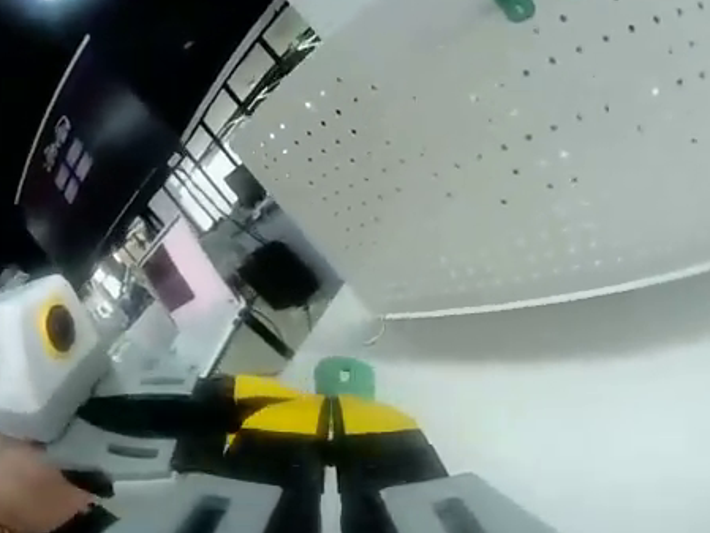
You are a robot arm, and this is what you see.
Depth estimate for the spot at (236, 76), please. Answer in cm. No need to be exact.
392 cm.
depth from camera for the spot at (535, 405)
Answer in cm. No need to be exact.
28 cm.
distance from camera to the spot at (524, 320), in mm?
374 mm.
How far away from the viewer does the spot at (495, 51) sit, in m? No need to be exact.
0.21 m.
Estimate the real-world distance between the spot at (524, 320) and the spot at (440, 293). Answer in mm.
124 mm.
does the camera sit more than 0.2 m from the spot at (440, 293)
Yes.
